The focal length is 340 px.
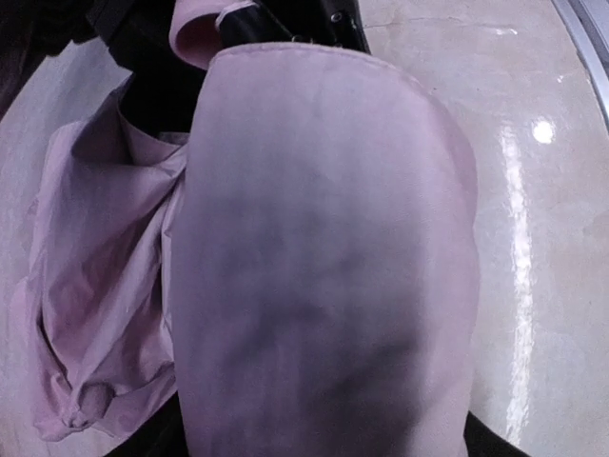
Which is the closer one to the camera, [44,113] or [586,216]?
[586,216]

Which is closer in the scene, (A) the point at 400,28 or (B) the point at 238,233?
(B) the point at 238,233

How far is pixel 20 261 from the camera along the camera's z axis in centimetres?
19.3

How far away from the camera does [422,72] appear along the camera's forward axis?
0.404ft

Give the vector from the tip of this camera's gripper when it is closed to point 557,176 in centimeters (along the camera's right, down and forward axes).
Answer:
(8.9, -7.0, 0.2)

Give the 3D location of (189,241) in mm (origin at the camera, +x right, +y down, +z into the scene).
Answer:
(-21, 2, 60)

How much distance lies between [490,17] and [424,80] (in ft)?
0.179

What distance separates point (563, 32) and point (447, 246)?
14.5 centimetres

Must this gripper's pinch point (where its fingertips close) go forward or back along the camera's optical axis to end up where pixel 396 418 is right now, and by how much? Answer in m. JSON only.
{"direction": "back", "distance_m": 0.044}

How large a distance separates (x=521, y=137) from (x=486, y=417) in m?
0.098

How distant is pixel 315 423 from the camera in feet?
0.174

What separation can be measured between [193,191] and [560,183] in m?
0.117

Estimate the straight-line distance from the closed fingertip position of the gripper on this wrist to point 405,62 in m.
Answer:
0.132

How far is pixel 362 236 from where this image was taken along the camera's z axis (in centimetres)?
5.3

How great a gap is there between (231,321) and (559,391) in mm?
105

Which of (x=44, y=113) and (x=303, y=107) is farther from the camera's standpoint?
(x=44, y=113)

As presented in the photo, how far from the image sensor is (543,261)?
0.092 meters

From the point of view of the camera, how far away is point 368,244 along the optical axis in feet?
0.175

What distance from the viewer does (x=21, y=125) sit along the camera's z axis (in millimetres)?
261

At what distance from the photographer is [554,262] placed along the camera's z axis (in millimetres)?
90

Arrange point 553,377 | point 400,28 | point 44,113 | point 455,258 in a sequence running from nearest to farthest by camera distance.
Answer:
point 455,258 < point 553,377 < point 400,28 < point 44,113

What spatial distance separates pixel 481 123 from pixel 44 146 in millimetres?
309

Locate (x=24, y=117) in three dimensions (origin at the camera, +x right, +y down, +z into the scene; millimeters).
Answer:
(-309, -123, 264)

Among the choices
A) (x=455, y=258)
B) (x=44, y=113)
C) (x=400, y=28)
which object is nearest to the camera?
(x=455, y=258)

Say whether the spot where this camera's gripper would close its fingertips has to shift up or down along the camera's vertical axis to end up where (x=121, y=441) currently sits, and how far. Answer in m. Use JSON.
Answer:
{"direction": "down", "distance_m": 0.054}

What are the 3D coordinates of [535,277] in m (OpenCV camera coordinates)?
(0.075, 0.016, 0.092)

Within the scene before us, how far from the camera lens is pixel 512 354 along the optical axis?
88 millimetres
